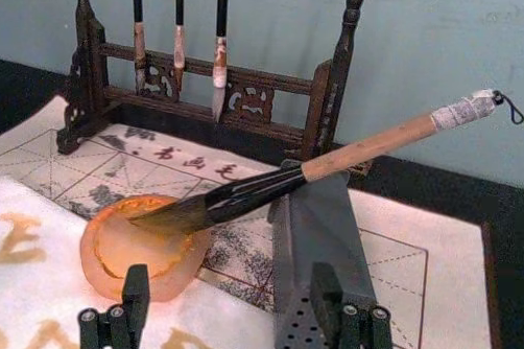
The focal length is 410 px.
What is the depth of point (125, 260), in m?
0.29
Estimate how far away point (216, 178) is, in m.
0.40
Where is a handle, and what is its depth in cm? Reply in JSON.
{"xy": [475, 107], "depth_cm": 22.2}
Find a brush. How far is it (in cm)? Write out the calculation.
Pixel: (196, 213)
Endpoints: (149, 230), (500, 102)
Apparent span = sqrt((500 - 149)^2 + (230 - 102)^2) = 374 px
Physical span: about 23.8 cm
Distance from the camera = focal length * physical span / apparent span = 410 * 23.8 / 374 = 26.1 cm
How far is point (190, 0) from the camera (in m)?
0.48
